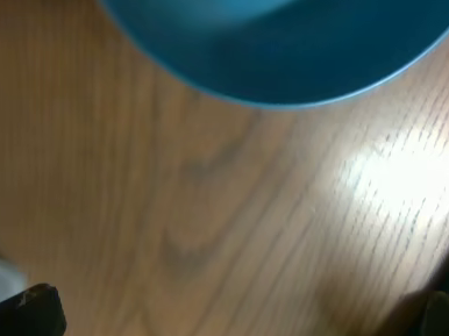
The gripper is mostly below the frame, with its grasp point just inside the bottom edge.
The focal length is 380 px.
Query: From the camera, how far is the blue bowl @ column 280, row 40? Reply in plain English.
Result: From the lens, the blue bowl @ column 280, row 40 is about 0.209 m away.
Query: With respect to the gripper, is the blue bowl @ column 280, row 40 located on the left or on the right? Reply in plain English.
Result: To reach the blue bowl @ column 280, row 40, the hand has to go right.
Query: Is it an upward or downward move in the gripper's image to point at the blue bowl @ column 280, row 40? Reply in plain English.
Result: To point straight at the blue bowl @ column 280, row 40, the robot's hand shifts in its camera picture up.
